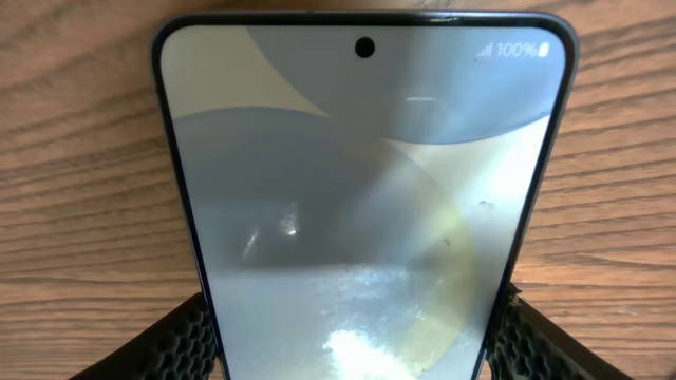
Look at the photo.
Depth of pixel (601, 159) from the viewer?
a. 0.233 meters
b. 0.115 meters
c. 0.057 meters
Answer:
b
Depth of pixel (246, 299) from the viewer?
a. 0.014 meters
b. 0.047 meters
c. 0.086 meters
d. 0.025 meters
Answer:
c
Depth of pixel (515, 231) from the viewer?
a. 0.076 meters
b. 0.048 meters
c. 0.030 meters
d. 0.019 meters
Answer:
a
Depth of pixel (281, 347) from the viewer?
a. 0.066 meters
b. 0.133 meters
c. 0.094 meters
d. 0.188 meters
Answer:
c
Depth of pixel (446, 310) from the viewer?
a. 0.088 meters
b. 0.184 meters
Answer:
a
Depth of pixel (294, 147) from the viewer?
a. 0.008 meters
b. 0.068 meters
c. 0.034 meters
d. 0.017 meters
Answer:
b
